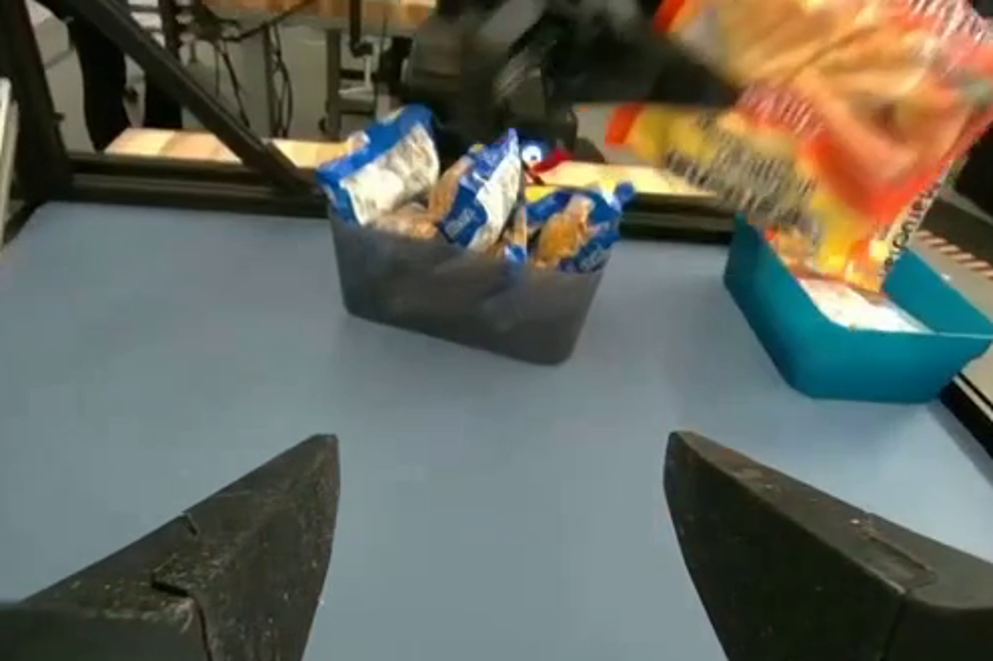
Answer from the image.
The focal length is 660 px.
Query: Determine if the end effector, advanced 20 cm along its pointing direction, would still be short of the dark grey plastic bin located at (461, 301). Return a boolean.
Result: true
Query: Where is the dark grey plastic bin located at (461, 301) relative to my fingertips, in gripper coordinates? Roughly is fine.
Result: left by 1 cm, down by 7 cm and forward by 34 cm
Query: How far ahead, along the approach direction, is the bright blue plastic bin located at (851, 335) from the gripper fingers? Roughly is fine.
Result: 30 cm
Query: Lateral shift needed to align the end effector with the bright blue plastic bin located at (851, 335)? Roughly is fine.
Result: right by 25 cm
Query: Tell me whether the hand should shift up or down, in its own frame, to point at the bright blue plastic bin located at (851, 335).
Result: down
